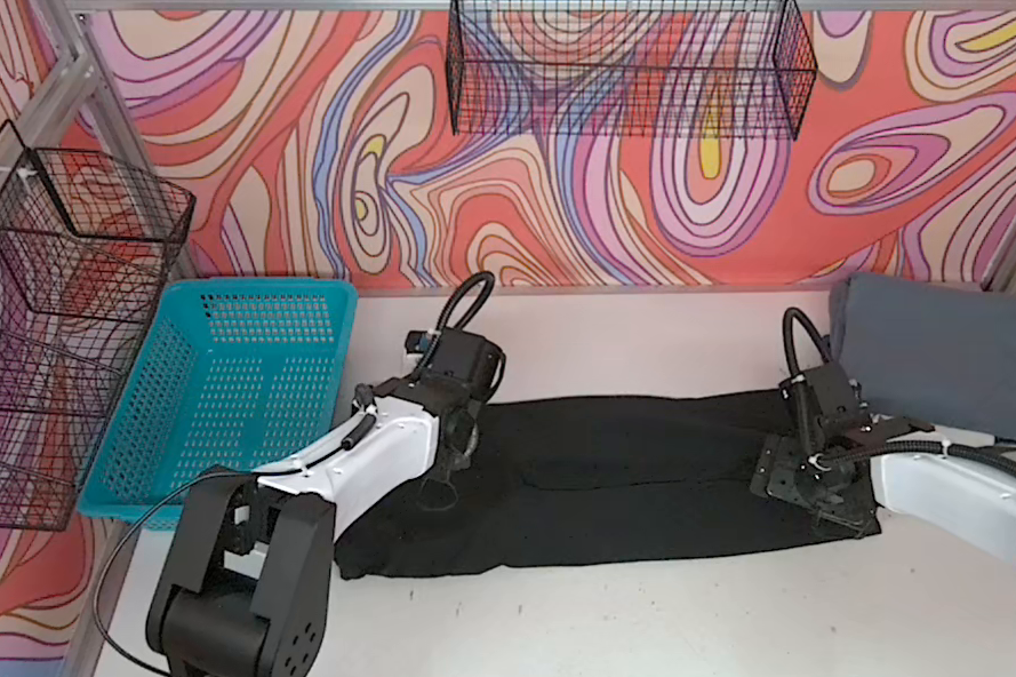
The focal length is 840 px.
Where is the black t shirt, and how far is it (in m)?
(564, 476), 1.022 m
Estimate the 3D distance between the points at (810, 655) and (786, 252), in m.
0.603
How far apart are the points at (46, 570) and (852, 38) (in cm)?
109.7
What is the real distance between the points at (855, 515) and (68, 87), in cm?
97.1
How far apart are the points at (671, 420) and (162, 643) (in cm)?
71.8
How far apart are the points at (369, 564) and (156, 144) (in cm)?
61.4
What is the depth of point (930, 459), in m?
0.648
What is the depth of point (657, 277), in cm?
128.0
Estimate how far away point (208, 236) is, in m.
1.207
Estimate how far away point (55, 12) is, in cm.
92.1
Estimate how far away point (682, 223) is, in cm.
121.2
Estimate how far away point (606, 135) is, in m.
1.107
